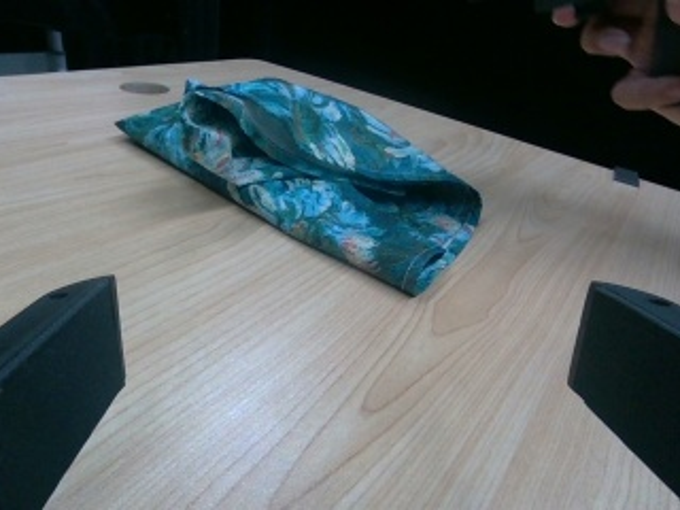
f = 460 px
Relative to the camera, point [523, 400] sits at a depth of 0.18m.
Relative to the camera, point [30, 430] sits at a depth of 0.06m.
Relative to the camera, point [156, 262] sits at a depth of 0.21m.
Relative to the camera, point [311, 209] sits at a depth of 0.26m.
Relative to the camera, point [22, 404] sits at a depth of 0.06m.
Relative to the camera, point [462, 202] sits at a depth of 0.31m.
